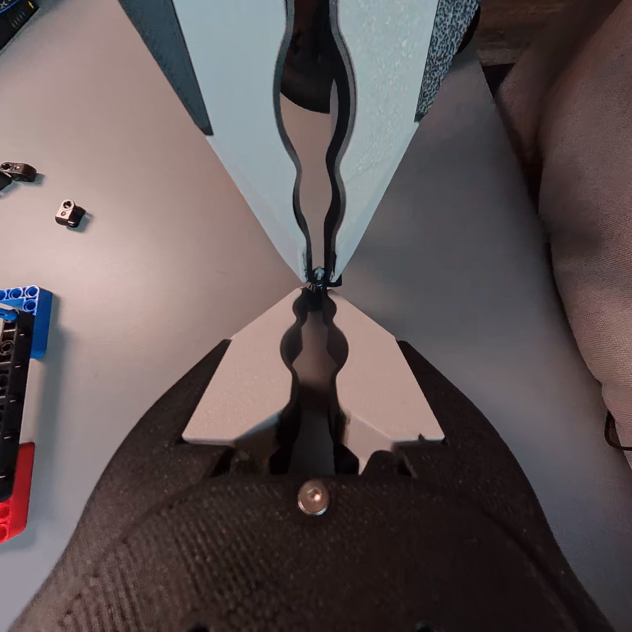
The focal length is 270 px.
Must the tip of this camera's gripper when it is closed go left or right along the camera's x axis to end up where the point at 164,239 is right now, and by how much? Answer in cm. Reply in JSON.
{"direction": "left", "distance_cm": 9.4}

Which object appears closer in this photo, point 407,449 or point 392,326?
point 407,449

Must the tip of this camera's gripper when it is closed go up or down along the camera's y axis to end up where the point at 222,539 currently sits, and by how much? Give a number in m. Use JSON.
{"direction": "down", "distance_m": 0.052}

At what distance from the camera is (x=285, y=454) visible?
134 millimetres

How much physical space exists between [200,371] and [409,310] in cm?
12.0

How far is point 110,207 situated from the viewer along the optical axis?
0.17 m

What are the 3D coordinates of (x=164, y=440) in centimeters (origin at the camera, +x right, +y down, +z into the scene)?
(-3.6, 3.0, 6.4)

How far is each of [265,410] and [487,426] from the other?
57 mm

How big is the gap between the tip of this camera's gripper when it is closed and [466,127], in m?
0.17

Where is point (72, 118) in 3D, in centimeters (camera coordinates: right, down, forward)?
(-17.0, -13.8, 18.5)

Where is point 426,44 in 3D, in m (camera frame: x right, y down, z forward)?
(0.028, -0.070, 0.068)

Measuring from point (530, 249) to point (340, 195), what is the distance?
6.09 inches

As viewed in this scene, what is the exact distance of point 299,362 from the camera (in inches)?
5.81

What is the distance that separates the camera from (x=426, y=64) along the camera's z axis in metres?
0.07

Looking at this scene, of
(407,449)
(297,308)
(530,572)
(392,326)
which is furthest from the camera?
(392,326)

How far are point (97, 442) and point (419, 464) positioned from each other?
0.15 metres

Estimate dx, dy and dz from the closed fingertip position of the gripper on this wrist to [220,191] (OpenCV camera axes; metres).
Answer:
(-0.063, -0.068, 0.022)

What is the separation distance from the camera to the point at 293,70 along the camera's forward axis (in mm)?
189

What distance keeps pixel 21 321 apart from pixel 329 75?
23.9cm

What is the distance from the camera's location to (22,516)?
0.400 ft

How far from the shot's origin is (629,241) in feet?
0.39

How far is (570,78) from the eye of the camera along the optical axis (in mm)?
147

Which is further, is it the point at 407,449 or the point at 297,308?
the point at 297,308

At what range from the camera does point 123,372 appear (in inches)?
5.59

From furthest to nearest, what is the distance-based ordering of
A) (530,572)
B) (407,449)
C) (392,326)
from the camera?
(392,326) → (407,449) → (530,572)

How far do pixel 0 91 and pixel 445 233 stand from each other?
0.33 m
